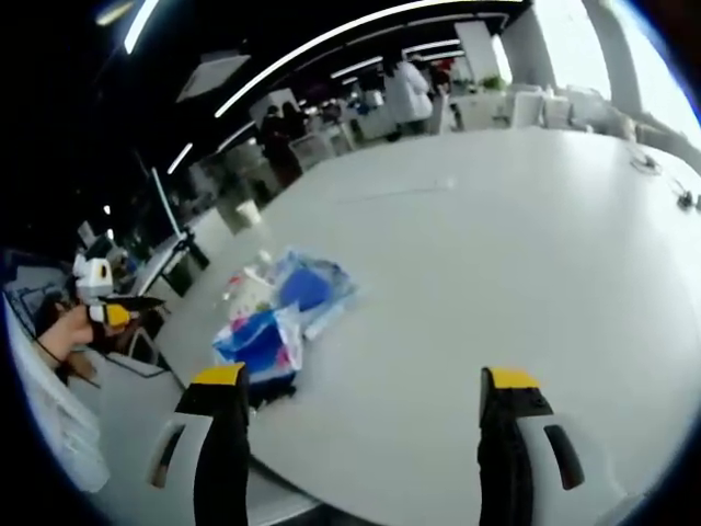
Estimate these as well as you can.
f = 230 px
Input: Distance from camera to the spot at [490, 287]: does it exceed 54 cm?
Output: no
Input: From where this photo was taken, how far away is the spot at [382, 461]? (Unit: centimeters)
Output: 15.5 cm
Input: Find the distance between the spot at [222, 238] and the camera. (Unit: centimeters)
Output: 192.1 cm
